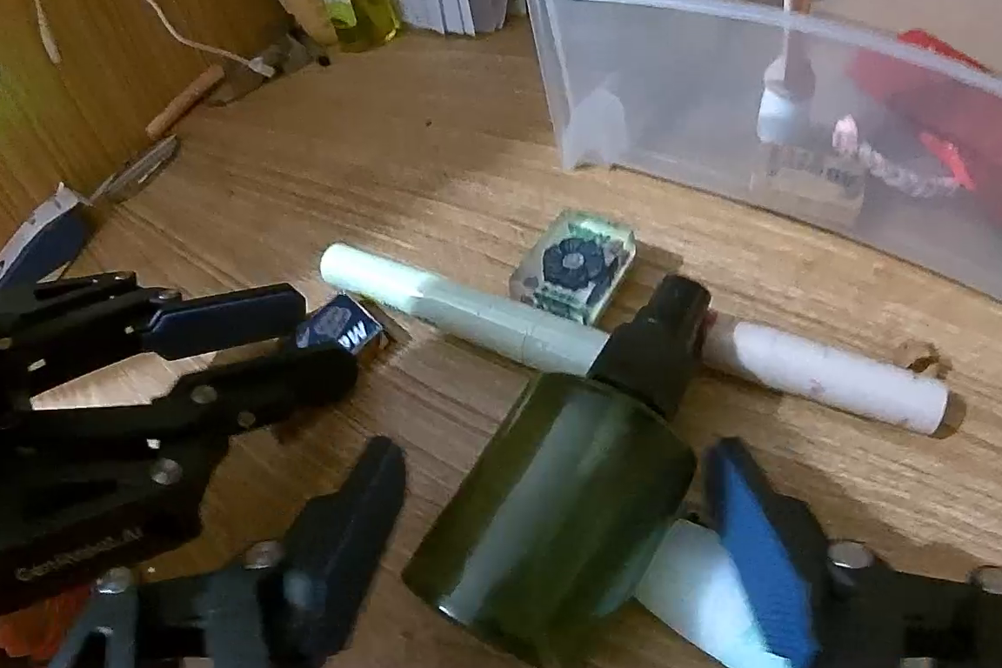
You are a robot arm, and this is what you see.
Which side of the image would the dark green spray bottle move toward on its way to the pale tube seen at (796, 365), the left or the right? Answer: right
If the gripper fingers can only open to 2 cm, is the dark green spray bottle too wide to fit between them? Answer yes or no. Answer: yes
